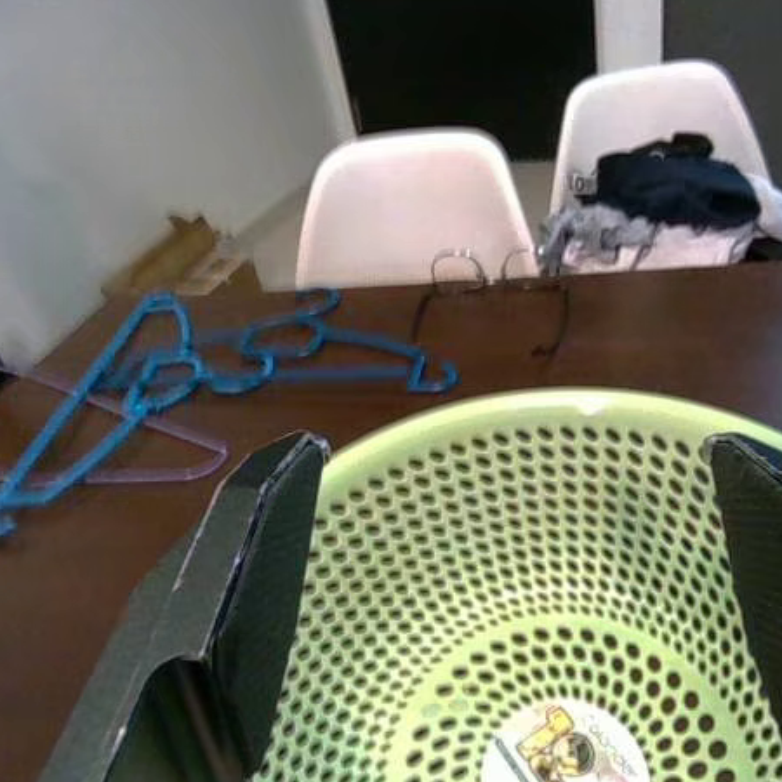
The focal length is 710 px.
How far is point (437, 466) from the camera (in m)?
0.36
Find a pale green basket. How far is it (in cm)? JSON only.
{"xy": [518, 548], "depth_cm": 36.9}
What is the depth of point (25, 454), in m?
0.56
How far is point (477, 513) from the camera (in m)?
0.37
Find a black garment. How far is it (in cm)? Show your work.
Location: (668, 183)
Endpoints: (599, 168), (752, 187)
Span in pixels = sqrt((752 - 599)^2 + (187 - 168)^2) = 154 px
Real span: about 20.5 cm
Distance = focal length * real span / span in pixels = 710 * 20.5 / 154 = 94.5 cm
